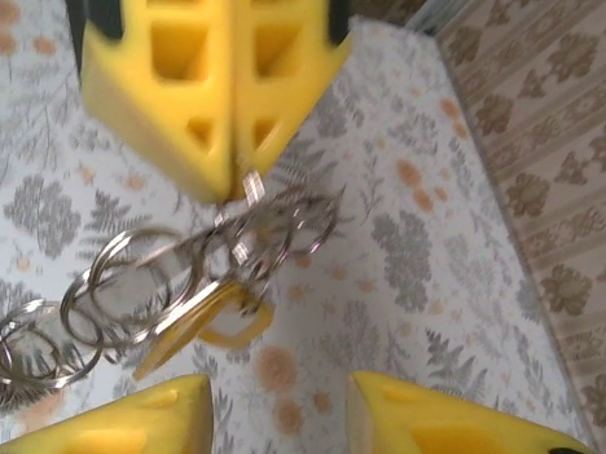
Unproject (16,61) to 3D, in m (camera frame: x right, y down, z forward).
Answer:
(-0.270, -0.156, 0.451)

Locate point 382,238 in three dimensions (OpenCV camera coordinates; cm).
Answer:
(9.1, 1.3, 59.2)

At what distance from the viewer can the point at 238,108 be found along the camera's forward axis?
0.094m

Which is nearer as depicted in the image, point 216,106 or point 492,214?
point 216,106

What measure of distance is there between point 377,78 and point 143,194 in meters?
0.407

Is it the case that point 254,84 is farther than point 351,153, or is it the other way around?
point 351,153

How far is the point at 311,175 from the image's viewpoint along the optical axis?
0.577m

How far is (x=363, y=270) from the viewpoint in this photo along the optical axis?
55.6cm

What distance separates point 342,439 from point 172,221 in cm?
24.9

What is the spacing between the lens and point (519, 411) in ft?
1.917

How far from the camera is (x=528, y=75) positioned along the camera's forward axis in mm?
747

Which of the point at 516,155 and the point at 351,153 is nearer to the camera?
the point at 351,153

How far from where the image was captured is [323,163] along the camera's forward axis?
59.5 cm

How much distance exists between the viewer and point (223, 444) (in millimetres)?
408

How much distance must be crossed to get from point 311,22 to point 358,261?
0.472m

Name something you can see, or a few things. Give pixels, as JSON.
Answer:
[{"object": "keyring", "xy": [148, 282]}, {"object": "yellow key", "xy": [203, 327]}]

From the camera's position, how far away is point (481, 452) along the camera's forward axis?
0.239 feet

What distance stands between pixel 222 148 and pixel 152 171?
15.95 inches
